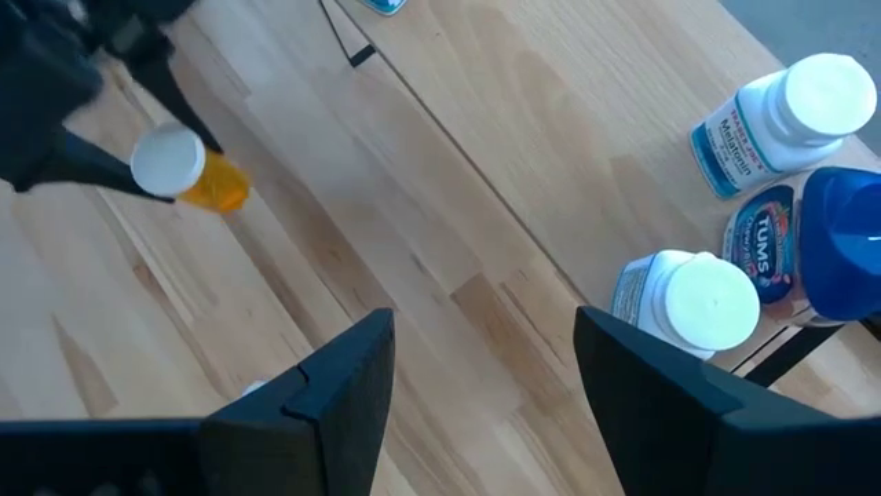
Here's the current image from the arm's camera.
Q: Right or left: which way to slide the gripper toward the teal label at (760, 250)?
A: right
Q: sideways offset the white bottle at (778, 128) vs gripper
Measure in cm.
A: 14.4 right
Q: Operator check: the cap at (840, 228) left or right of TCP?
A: right
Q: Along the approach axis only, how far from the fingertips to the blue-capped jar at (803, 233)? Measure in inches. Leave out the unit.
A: 3.6
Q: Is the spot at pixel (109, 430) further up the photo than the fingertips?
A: no
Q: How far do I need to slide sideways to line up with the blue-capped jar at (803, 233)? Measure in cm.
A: 14.8 right
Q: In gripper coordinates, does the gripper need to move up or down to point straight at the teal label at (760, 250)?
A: down
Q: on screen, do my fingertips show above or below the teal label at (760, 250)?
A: below
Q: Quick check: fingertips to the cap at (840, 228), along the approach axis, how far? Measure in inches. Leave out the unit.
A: 3.1
